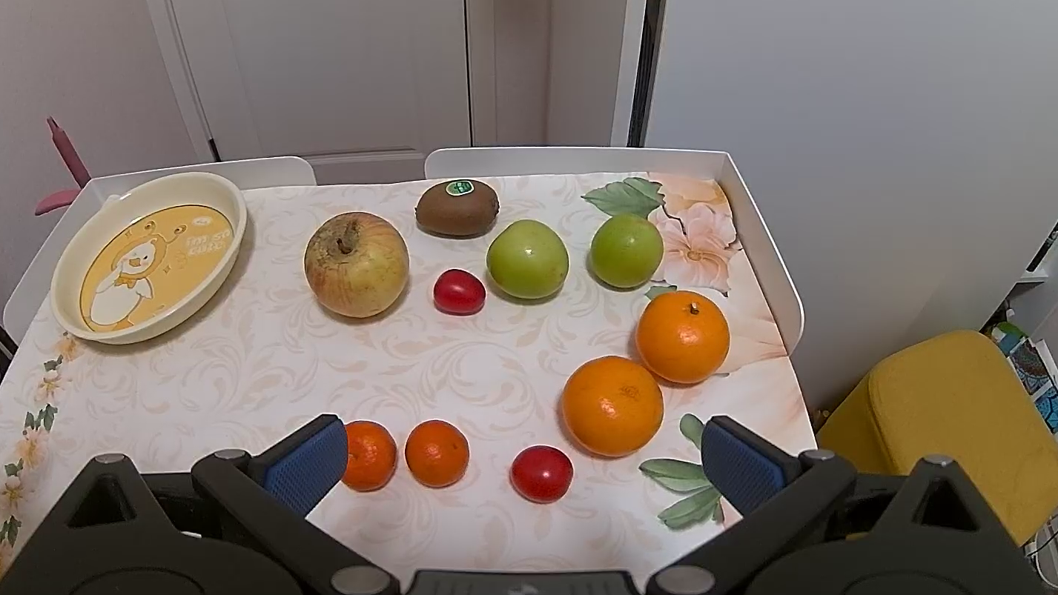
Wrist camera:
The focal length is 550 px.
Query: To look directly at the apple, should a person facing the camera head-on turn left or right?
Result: right
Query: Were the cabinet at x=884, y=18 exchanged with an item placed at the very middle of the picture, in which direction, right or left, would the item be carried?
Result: right
